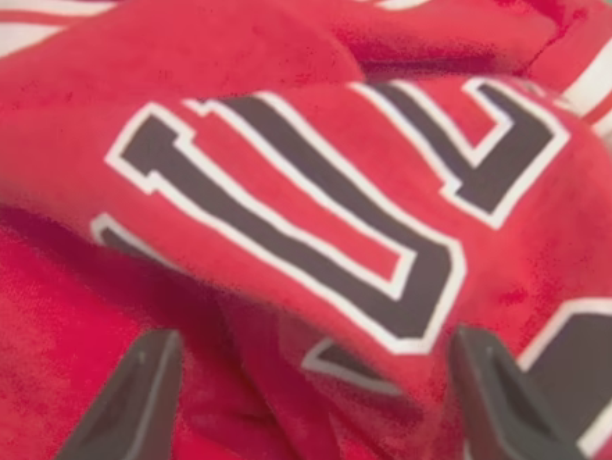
Depth comparison between the spot at column 213, row 249 and the spot at column 71, row 10: which is farther? Reply in plain English.
It would be the spot at column 71, row 10.
How much distance lies between the garment at column 329, row 230 and the spot at column 403, row 24, point to point? Reply in plain English.
2.7 inches
Compute the depth of the garment at column 329, row 230 in camera coordinates. Reply in plain English.
Depth: 4.0 inches.
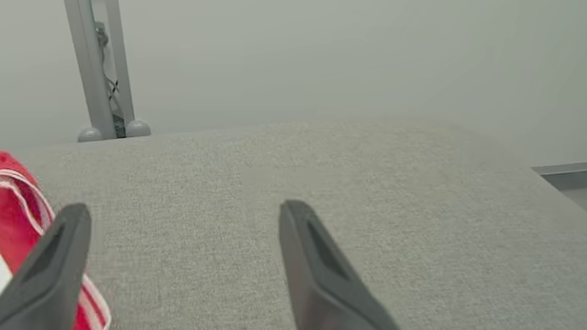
Depth comparison between the spot at column 557, row 18 and the spot at column 261, row 219: which is farther? Reply in plain English.
It would be the spot at column 557, row 18.
How much distance lies between the spot at column 117, row 190 and the spot at column 368, row 125, point to point? Reply in plain English.
9.9 inches
Compute the depth of the spot at column 368, row 125 in camera coordinates. Reply in plain English.
Depth: 18.9 inches.
